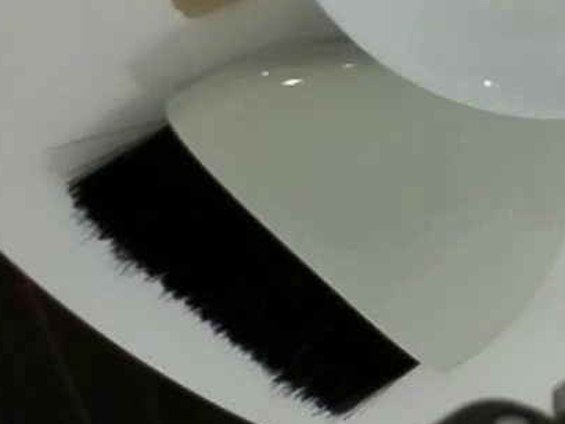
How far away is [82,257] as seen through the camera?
42.3 centimetres

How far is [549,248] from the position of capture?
0.360 m

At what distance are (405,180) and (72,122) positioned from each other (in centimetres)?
12.2

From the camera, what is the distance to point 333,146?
0.344m

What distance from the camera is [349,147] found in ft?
1.127

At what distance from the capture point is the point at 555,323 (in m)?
0.393

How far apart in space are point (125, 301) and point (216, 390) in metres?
0.057

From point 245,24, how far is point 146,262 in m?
0.104

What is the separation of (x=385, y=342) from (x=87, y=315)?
12.3cm

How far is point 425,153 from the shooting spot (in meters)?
0.342

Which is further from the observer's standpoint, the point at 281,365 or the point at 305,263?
the point at 281,365

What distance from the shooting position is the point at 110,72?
370 mm

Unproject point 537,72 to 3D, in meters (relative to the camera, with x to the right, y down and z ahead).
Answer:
(0.069, -0.038, 0.272)

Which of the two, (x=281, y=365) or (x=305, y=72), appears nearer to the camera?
(x=305, y=72)

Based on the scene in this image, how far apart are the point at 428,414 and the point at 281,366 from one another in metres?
0.067

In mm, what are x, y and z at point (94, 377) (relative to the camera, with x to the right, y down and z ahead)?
(-263, 241, 1556)

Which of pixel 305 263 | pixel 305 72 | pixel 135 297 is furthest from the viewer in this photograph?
pixel 135 297

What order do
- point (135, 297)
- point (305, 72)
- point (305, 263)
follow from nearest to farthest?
point (305, 72)
point (305, 263)
point (135, 297)

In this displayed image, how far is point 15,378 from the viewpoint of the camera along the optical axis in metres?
1.588

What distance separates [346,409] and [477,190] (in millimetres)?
137

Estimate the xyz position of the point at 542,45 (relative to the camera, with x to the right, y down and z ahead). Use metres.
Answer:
(0.072, -0.047, 0.278)

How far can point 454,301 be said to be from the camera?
1.226ft
